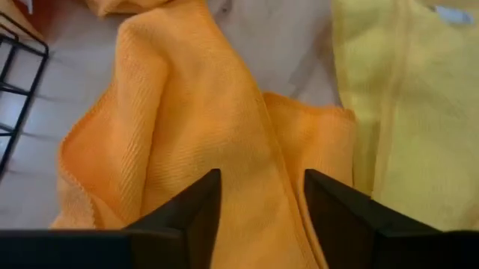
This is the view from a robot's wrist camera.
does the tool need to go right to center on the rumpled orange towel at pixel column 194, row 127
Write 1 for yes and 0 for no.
0

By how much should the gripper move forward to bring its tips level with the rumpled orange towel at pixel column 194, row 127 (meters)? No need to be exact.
0.04 m

